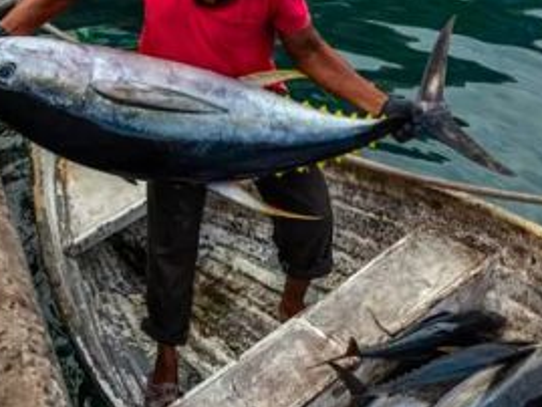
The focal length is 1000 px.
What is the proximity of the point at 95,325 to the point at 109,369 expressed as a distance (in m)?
0.47

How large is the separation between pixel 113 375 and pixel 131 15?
19.9 feet

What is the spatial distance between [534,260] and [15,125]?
9.15 feet

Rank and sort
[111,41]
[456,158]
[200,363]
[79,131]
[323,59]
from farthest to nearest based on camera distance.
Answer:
[111,41], [456,158], [200,363], [323,59], [79,131]

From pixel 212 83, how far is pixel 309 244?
1.48 m

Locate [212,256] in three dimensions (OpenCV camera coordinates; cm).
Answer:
(-37, 35, 656)

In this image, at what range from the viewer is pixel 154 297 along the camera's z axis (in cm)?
510

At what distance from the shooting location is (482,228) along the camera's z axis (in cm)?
547

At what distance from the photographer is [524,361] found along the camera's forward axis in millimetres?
4633

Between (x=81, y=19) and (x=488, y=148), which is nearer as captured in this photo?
(x=488, y=148)

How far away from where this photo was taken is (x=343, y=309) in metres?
5.20

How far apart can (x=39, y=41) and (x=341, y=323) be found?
2.17m

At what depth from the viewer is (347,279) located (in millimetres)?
5634

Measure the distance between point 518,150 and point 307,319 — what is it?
3.23 meters

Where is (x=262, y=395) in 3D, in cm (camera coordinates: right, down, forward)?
(-4, 93, 484)

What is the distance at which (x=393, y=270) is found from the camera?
541cm

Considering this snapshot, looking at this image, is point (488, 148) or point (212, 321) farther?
point (488, 148)

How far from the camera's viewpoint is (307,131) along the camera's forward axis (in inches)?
159

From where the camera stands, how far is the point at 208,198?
669 cm

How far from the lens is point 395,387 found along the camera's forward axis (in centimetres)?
472

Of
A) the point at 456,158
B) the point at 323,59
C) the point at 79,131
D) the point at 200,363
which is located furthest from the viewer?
the point at 456,158

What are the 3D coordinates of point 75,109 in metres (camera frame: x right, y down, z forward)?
(-0.68, -0.33, 3.70)

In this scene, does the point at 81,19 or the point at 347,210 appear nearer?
the point at 347,210
